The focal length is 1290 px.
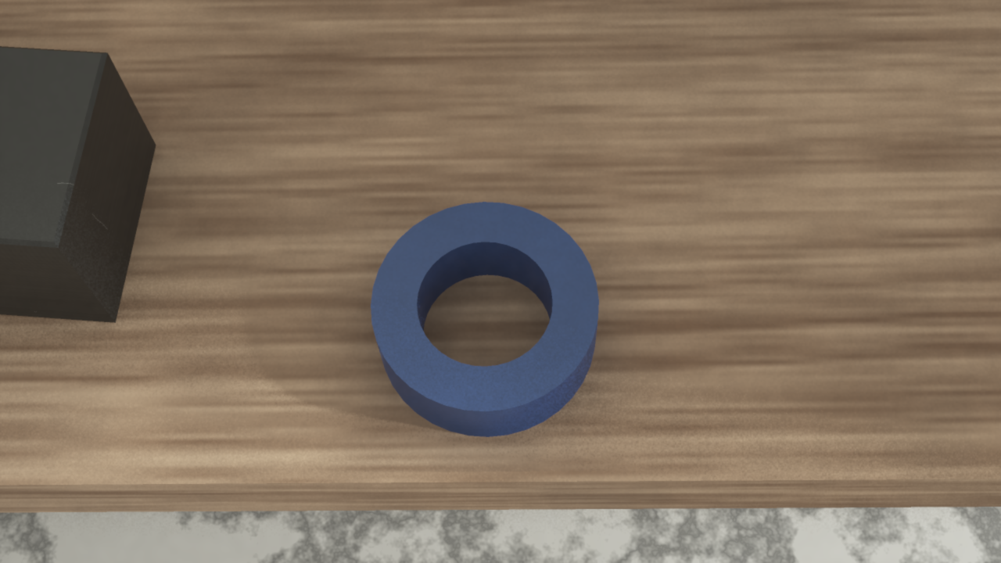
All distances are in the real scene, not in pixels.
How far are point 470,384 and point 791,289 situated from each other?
3.45 inches

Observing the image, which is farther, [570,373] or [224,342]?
[224,342]

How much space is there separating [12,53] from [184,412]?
0.095 m

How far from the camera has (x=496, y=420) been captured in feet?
0.980

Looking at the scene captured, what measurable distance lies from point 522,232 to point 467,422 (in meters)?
0.048

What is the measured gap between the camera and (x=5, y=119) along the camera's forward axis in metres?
0.298

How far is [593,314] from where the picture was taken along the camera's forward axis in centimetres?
30.2

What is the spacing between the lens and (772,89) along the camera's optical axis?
0.348m

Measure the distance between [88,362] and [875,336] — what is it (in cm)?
19.5

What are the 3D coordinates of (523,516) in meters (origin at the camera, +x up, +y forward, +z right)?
(-0.177, 0.969, 0.017)

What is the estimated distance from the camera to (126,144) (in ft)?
1.057

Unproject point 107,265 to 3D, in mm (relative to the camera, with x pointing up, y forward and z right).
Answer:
(4, 315, -96)

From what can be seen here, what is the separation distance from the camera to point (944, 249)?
0.327m

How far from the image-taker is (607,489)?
31.3 centimetres

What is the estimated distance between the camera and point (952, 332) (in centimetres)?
31.8

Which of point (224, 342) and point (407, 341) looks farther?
point (224, 342)

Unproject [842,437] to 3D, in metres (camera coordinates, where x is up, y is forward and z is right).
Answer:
(-0.037, 0.307, 0.082)

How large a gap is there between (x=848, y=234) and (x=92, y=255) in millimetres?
187

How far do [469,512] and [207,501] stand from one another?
66.0cm

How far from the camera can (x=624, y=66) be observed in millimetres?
353
